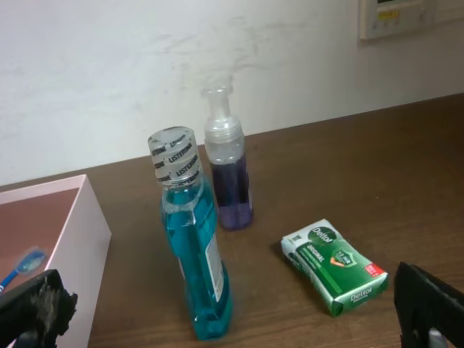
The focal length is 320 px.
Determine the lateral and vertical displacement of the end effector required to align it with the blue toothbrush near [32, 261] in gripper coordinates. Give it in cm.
Aligning the claw with the blue toothbrush near [32, 261] in the end effector's frame takes 22.7 cm left and 19.2 cm down.
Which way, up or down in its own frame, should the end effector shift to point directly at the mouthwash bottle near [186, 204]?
For pointing at the mouthwash bottle near [186, 204], the required vertical shift in the gripper's own frame is down.
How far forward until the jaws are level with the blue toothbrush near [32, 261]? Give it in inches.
Measured along the approach axis, the fingertips are short of the blue toothbrush near [32, 261] by 9.2 in.
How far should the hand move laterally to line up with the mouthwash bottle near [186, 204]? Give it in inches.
Taken left-right from the claw, the mouthwash bottle near [186, 204] is located 0.8 in left.
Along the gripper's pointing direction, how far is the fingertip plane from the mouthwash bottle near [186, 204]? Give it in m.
Only counting the approach direction, the mouthwash bottle near [186, 204] is forward of the fingertip plane by 0.112 m.
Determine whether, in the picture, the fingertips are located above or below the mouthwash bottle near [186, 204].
In the picture, the fingertips are below the mouthwash bottle near [186, 204].
